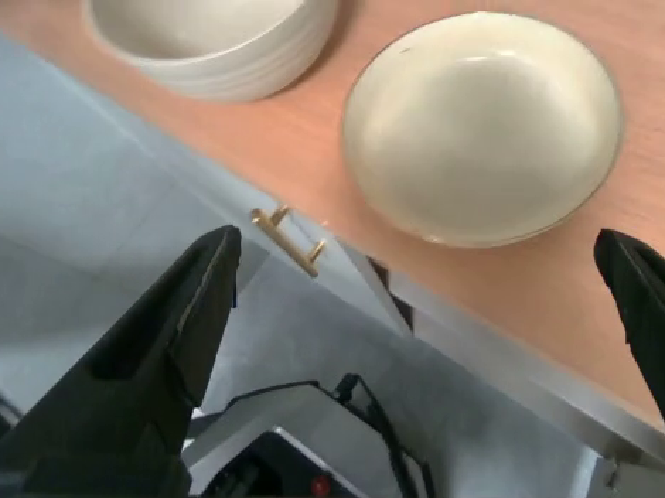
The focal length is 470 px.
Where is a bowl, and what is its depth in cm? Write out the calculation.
Position in the image: (483, 118)
Edges: (343, 130), (621, 130)
Apparent span = 621 - 343 = 278 px
Real span ≈ 14.5 cm
Depth = focal length × real span / apparent span = 470 × 14.5 / 278 = 24.5 cm
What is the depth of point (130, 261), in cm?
76.7
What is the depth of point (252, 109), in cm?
28.5
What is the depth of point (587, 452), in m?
0.851
